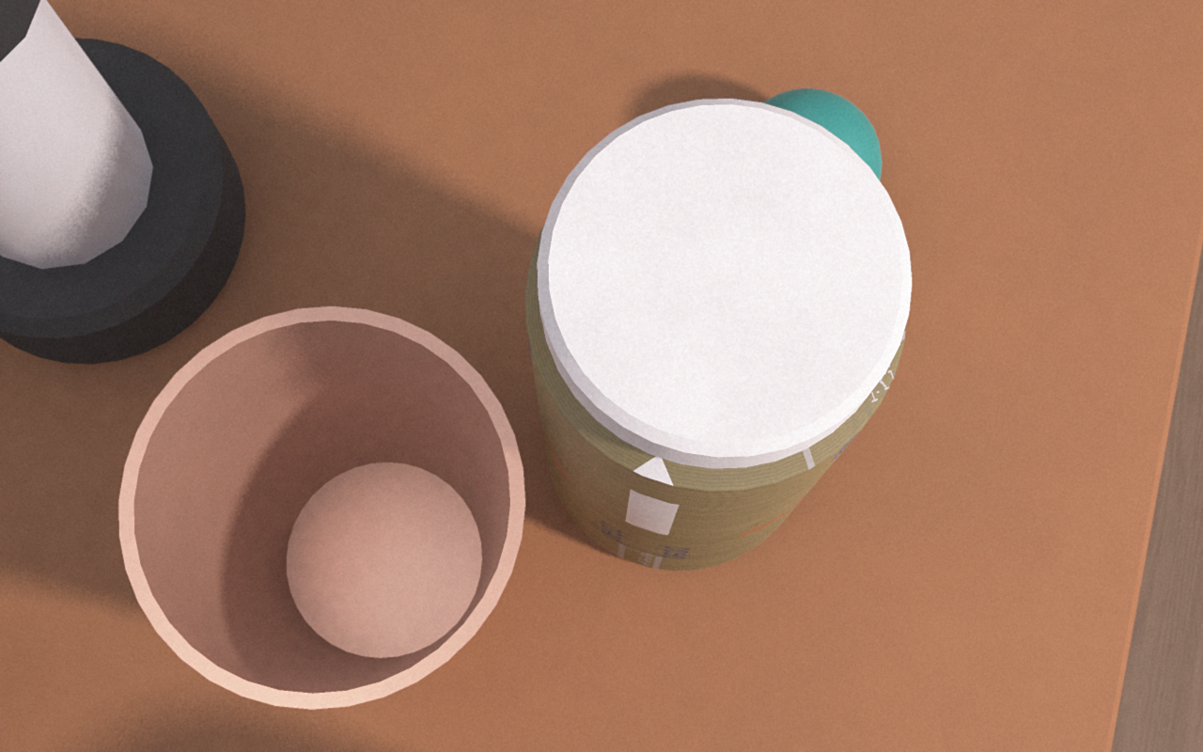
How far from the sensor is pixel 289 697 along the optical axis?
0.300 m

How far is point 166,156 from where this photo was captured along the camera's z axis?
0.395 meters

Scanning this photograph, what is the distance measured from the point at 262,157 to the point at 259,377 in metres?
0.117

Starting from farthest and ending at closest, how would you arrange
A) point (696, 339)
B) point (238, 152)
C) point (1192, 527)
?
point (1192, 527)
point (238, 152)
point (696, 339)

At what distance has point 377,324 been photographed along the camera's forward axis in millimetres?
318

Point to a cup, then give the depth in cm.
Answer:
[321, 508], 40.5 cm

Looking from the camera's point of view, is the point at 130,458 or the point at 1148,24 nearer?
the point at 130,458

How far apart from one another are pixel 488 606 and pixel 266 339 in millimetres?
73

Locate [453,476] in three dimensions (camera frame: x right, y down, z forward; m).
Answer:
(-0.038, 0.025, 0.394)

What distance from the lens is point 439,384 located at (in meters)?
0.334

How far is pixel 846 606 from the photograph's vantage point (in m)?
0.404

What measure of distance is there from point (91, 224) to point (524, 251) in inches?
4.53

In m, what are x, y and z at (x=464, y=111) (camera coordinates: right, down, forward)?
(-0.039, -0.075, 0.436)

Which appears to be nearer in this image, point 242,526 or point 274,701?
point 274,701

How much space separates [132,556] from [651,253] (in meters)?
0.123

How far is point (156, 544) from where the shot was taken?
1.041 feet

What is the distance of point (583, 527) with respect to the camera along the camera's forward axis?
0.397 metres

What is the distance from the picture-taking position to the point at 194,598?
327 millimetres
